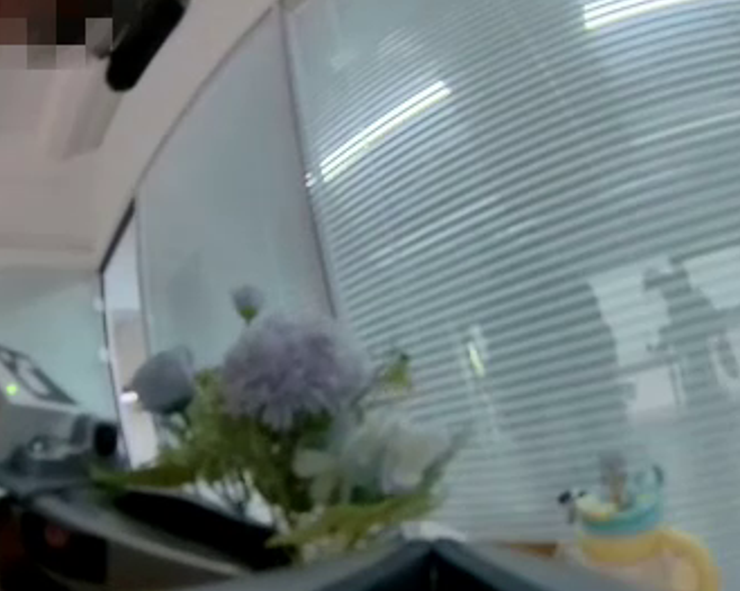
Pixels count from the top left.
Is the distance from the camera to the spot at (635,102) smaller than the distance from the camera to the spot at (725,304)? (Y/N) N
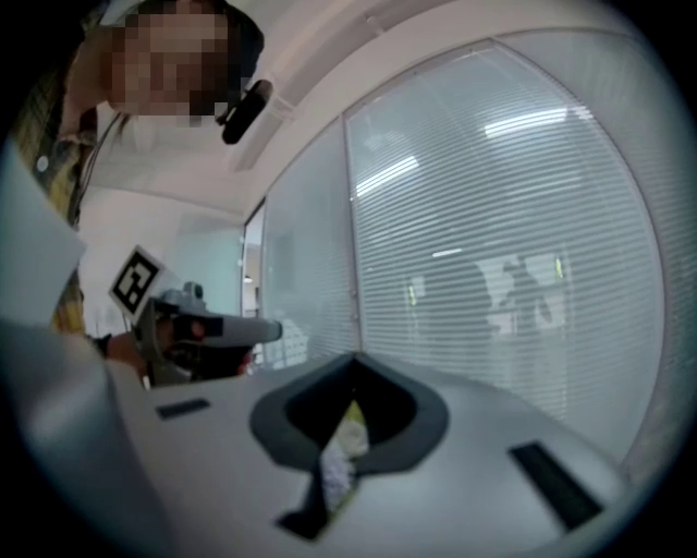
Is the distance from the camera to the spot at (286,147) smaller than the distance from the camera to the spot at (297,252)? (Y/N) N
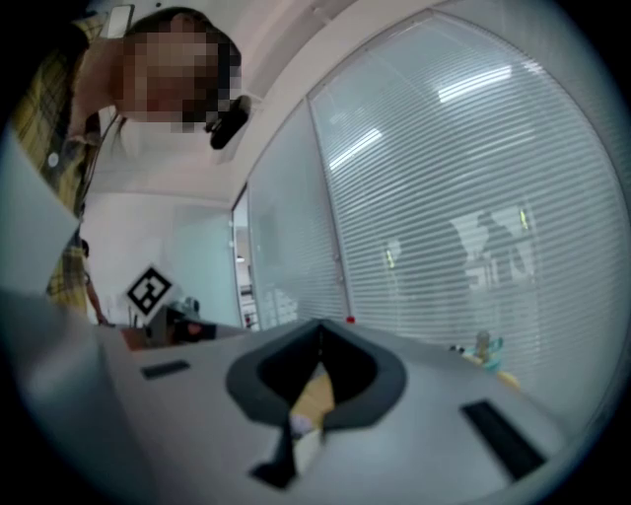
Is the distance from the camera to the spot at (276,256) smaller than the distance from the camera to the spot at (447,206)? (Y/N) N
